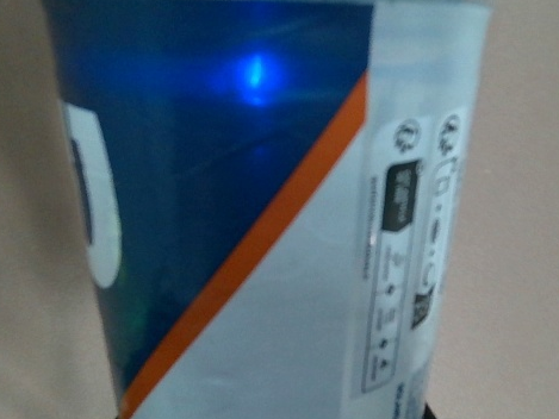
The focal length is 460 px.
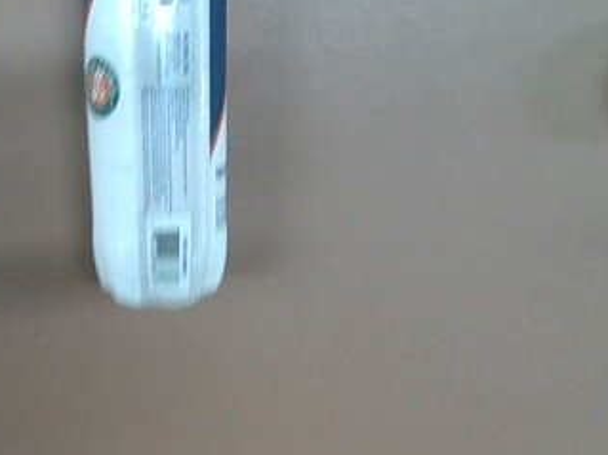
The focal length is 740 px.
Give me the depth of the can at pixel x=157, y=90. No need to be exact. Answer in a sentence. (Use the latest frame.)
The image puts the can at pixel x=157, y=90 at a depth of 36 centimetres.
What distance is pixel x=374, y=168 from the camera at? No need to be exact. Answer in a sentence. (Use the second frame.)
The depth of pixel x=374, y=168 is 45 centimetres.
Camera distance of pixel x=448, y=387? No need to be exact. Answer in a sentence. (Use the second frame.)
Measured from the camera, pixel x=448, y=387 is 50 centimetres away.
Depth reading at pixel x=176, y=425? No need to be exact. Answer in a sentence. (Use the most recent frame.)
By my estimate, pixel x=176, y=425 is 48 centimetres from the camera.
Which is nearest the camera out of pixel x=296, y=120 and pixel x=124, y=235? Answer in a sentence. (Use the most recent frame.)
Of the two, pixel x=296, y=120 and pixel x=124, y=235, the one nearest the camera is pixel x=124, y=235.
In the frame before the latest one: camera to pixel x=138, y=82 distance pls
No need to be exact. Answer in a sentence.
Pixel x=138, y=82 has a depth from the camera of 6 centimetres.
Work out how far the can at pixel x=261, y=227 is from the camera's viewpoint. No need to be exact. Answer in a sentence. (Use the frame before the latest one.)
Measured from the camera, the can at pixel x=261, y=227 is 7 centimetres away.
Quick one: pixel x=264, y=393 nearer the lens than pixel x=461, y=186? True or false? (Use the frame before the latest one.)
true
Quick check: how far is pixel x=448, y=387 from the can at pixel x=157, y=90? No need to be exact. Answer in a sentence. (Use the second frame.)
The can at pixel x=157, y=90 lies at a distance from pixel x=448, y=387 of about 28 centimetres.
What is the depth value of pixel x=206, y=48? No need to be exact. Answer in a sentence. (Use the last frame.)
Pixel x=206, y=48 appears at a camera distance of 36 centimetres.
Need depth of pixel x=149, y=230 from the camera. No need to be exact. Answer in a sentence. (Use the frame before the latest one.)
Pixel x=149, y=230 is at a depth of 7 centimetres.
